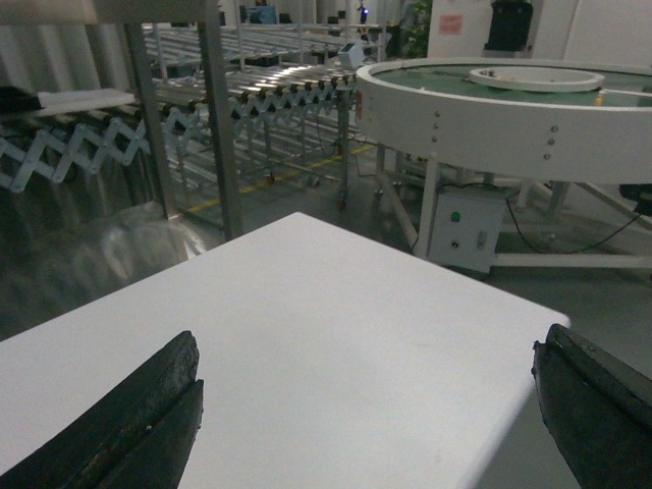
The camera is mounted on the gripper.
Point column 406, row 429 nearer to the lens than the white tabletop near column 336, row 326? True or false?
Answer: true
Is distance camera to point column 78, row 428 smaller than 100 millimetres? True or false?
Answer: true
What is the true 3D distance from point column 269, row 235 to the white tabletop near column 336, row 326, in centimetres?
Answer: About 27.4 centimetres.
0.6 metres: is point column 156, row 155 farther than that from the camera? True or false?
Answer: true
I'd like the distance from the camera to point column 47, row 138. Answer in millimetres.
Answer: 1162 millimetres or so.
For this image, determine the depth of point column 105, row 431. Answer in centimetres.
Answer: About 6.8 centimetres from the camera.
